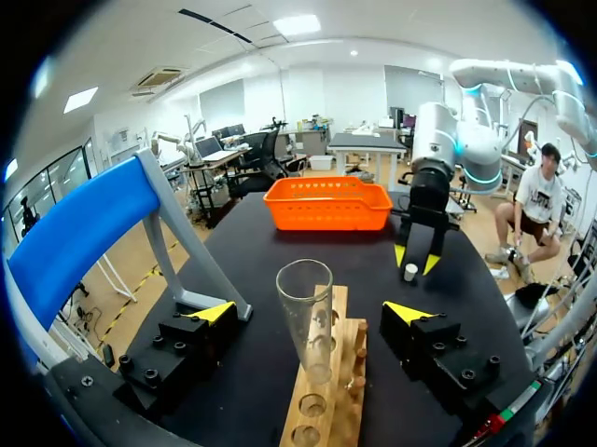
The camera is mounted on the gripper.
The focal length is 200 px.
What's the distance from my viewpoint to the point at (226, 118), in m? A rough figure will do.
I'd say 4.72 m.

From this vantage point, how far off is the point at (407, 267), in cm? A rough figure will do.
Estimated at 31 cm.

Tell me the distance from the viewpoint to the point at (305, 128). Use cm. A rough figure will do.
Its depth is about 363 cm.

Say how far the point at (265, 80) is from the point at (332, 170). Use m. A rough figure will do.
I'd say 3.32 m.

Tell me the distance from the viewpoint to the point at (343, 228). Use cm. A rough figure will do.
Roughly 46 cm from the viewpoint.

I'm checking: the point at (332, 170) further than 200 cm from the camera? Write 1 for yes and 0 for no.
1

